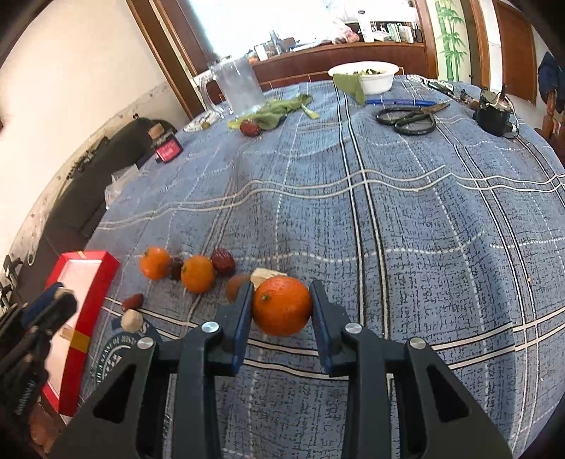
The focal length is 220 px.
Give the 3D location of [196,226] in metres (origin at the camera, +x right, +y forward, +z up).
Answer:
(-0.097, 0.240, 0.008)

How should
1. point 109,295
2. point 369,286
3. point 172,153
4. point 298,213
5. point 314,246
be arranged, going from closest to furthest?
point 369,286 < point 314,246 < point 298,213 < point 109,295 < point 172,153

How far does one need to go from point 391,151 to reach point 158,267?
0.29 m

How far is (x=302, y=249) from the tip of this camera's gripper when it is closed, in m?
0.05

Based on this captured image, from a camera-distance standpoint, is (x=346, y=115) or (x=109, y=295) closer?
(x=109, y=295)

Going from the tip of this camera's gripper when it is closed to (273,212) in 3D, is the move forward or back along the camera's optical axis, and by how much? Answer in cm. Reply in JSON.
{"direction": "forward", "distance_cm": 6.3}

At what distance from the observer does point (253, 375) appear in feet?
0.39

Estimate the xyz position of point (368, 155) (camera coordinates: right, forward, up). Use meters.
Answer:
(0.094, 0.207, 0.082)

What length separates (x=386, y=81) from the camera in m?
0.31

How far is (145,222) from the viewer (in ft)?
0.97

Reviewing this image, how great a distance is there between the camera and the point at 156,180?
0.39 meters

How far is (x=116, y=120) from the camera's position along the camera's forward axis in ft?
3.30

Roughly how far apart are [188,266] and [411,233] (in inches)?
7.17

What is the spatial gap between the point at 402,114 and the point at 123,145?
1354 millimetres

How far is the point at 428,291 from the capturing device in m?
0.12

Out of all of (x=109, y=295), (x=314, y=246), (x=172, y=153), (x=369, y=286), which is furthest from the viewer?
(x=172, y=153)

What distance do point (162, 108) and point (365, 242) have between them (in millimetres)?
1749

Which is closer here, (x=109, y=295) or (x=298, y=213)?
(x=298, y=213)

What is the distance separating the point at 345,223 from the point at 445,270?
91 mm

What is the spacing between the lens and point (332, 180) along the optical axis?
0.707ft

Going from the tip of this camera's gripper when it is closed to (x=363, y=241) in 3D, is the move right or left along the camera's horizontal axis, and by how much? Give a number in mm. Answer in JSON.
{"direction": "right", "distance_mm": 63}

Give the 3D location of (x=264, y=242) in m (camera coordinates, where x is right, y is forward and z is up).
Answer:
(-0.013, 0.186, -0.008)

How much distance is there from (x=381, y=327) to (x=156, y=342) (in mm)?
123

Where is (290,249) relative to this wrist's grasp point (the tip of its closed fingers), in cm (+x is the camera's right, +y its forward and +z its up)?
(0.7, 3.9, 2.4)

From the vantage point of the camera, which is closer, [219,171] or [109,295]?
[109,295]

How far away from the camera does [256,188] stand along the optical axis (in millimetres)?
219

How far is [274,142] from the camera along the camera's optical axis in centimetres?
29.4
